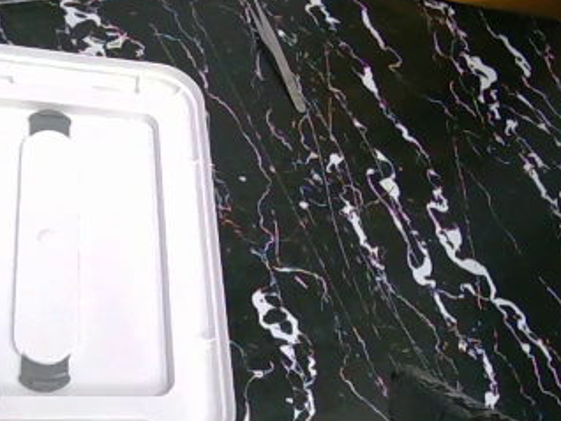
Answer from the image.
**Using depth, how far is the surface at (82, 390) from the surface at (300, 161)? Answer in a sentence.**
I get 24.8 cm.

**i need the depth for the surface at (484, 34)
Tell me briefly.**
Around 70.8 cm.

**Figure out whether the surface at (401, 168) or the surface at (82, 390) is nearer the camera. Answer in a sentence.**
The surface at (82, 390) sits closer.

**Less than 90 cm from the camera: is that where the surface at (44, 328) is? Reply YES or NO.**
YES

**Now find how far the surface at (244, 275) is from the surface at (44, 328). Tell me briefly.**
Just about 14.0 cm.

